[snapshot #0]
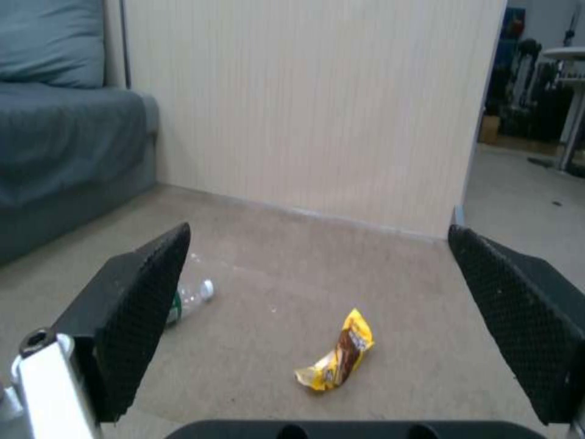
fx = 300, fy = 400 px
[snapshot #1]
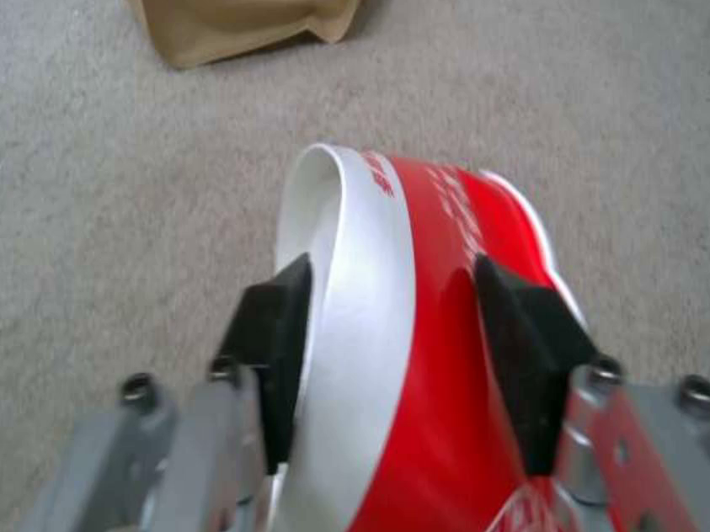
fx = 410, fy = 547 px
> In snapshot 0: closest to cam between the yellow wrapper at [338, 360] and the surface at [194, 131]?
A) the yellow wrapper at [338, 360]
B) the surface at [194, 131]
A
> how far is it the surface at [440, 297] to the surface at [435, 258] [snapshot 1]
1 centimeter.
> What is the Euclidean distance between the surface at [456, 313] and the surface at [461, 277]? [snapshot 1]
1 centimeter.
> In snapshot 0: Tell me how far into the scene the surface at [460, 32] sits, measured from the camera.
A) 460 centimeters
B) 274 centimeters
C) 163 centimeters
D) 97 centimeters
D
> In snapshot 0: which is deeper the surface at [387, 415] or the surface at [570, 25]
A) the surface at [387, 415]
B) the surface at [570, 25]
B
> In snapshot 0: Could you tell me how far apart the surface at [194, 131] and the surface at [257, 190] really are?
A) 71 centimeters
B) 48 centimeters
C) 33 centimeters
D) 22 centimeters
C
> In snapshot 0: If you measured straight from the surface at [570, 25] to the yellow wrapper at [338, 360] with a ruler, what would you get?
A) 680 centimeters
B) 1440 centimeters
A
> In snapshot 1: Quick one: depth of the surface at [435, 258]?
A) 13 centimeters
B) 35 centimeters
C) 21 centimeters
A
